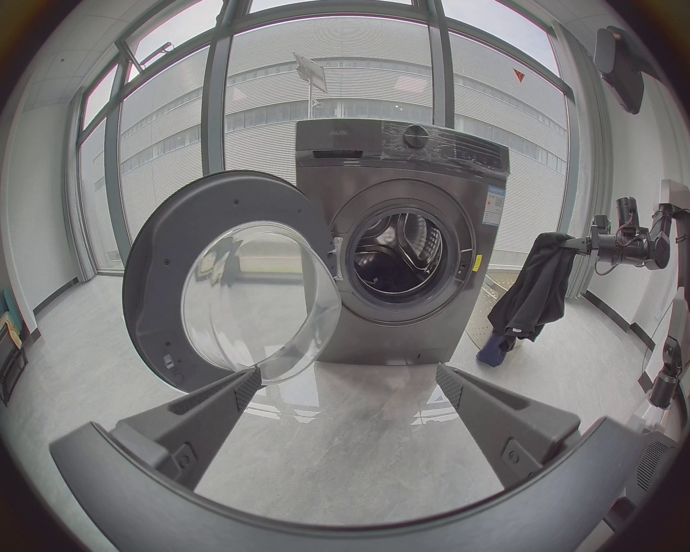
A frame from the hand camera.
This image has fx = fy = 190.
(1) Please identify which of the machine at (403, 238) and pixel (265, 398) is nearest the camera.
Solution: Going with pixel (265, 398).
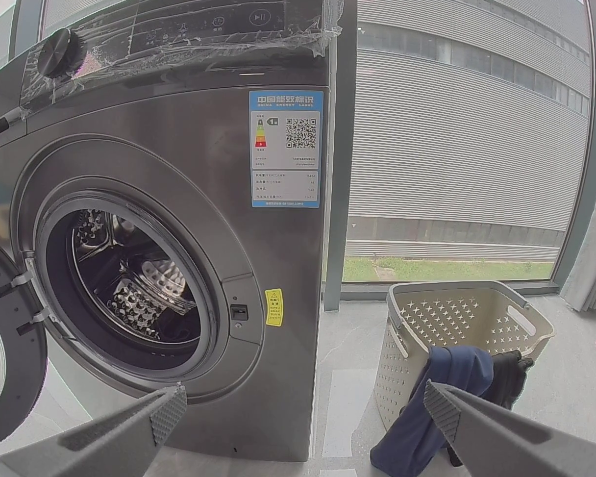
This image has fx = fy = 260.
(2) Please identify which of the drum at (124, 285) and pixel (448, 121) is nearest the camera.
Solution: Going with the drum at (124, 285).
